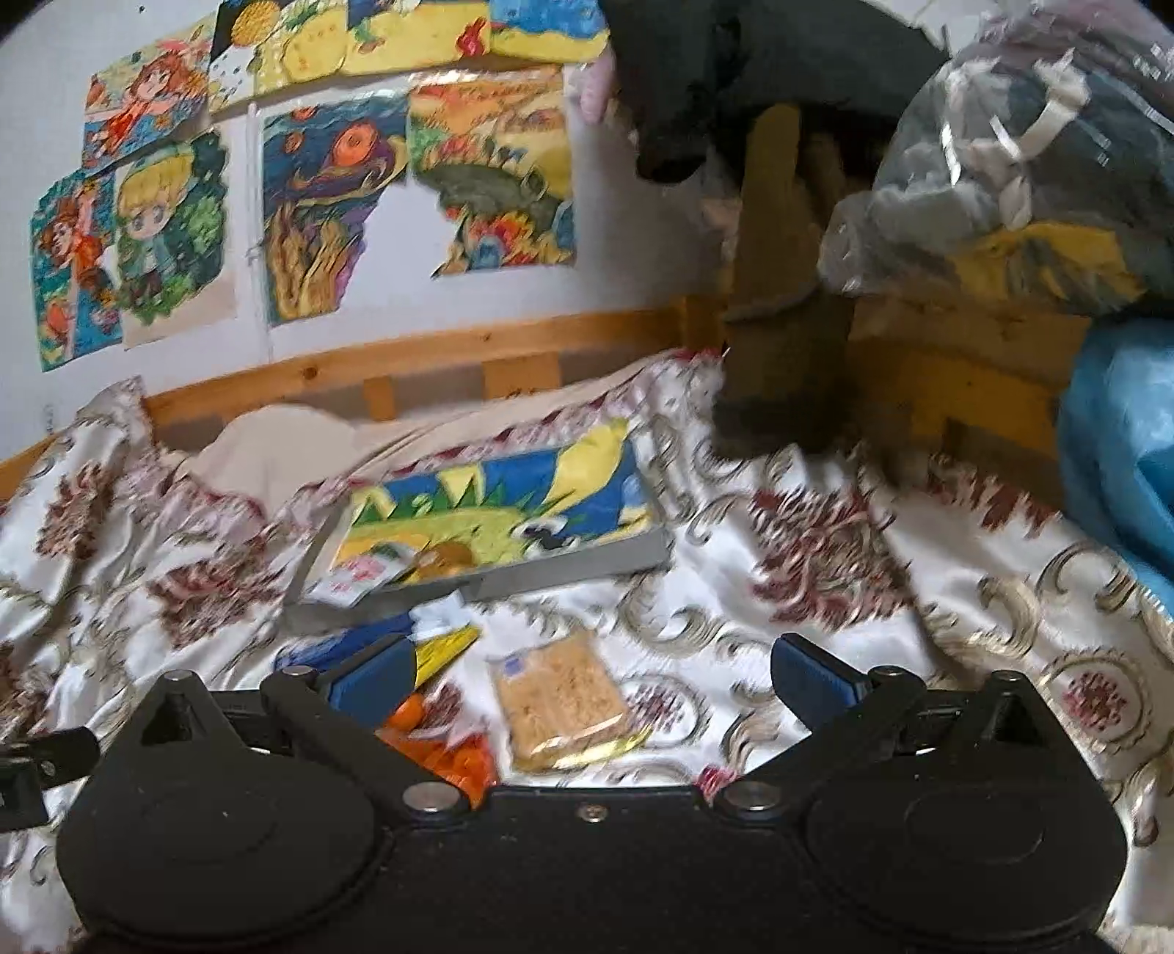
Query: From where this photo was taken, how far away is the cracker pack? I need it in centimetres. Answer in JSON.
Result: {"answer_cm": 33.1}
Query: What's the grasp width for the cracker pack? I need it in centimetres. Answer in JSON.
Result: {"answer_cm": 7.3}
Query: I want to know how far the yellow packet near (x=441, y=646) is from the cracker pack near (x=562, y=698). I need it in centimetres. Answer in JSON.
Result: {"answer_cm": 9.7}
